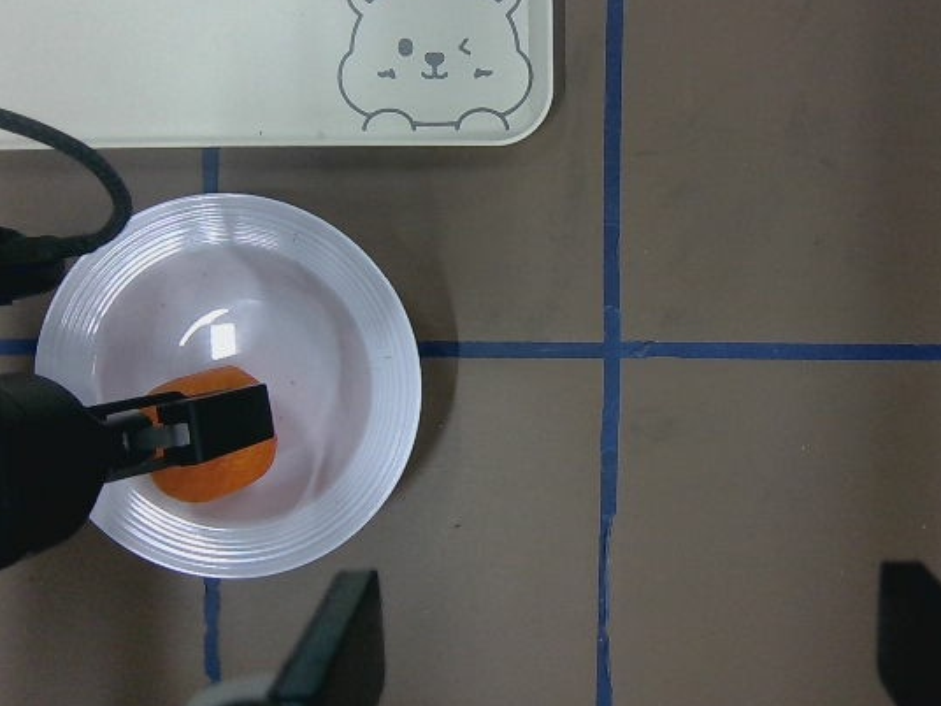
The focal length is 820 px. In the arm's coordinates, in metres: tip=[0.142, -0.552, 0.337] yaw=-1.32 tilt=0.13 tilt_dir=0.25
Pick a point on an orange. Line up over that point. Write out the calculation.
Orange: at (206, 482)
Spot straight below the gripper: (587, 396)
Error right in the image: about -0.208 m
Error up in the image: about -0.033 m
Image right, in the arm's axes = (cos(yaw), sin(yaw)) = (cos(-1.32), sin(-1.32)) = (0.248, -0.969)
Image up, in the arm's axes = (-sin(yaw), cos(yaw)) = (0.969, 0.248)
Move = error right * image right + error up * image up = -0.208 * (0.248, -0.969) + (-0.033) * (0.969, 0.248) = (-0.084, 0.193) m
New position = tip + move = (0.142, -0.552) + (-0.084, 0.193) = (0.058, -0.359) m
Distance to move = sqrt((-0.084)^2 + 0.193^2) = 0.210 m
Lined up already (within 0.02 m)? 0.210 >= 0.02, so no
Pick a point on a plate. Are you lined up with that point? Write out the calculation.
Plate: at (222, 280)
Spot straight below the gripper: (587, 396)
Error right in the image: about -0.216 m
Error up in the image: about 0.077 m
Image right, in the arm's axes = (cos(yaw), sin(yaw)) = (cos(-1.32), sin(-1.32)) = (0.248, -0.969)
Image up, in the arm's axes = (-sin(yaw), cos(yaw)) = (0.969, 0.248)
Move = error right * image right + error up * image up = -0.216 * (0.248, -0.969) + 0.077 * (0.969, 0.248) = (0.021, 0.228) m
New position = tip + move = (0.142, -0.552) + (0.021, 0.228) = (0.163, -0.324) m
Distance to move = sqrt(0.021^2 + 0.228^2) = 0.229 m
Lined up (within 0.02 m)? 0.229 >= 0.02, so no
